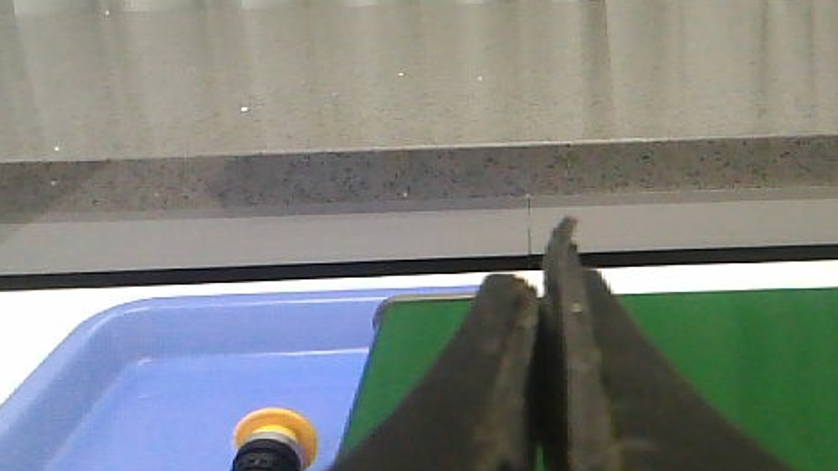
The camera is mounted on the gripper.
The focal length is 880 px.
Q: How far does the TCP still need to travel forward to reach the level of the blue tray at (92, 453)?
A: I'd say 10.0 in.
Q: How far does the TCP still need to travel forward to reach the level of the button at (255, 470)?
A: I'd say 7.9 in.
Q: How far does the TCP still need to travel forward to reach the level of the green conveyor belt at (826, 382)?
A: I'd say 8.2 in.
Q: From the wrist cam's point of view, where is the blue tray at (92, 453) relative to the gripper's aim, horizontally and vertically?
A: Shift it 8.4 in left and 8.9 in down.
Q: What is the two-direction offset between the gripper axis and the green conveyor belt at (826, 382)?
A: You'd move 4.8 in right and 6.1 in down.
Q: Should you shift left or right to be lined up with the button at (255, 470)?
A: That's left.
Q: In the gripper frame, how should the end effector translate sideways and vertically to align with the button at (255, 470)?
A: It's 4.5 in left and 7.5 in down in the gripper's frame.
